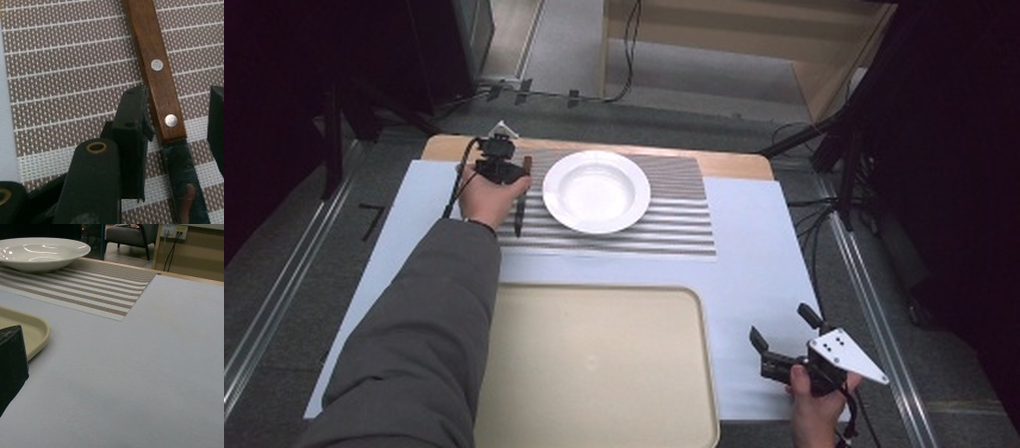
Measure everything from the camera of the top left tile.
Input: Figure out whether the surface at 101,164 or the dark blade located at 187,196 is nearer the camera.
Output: That would be the surface at 101,164.
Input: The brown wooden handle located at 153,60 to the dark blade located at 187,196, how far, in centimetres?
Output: approx 6.3 centimetres
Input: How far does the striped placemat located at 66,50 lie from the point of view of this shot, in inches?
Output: Depth: 5.4 inches.
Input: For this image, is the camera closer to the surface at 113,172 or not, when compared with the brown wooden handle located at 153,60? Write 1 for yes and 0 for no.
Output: 1
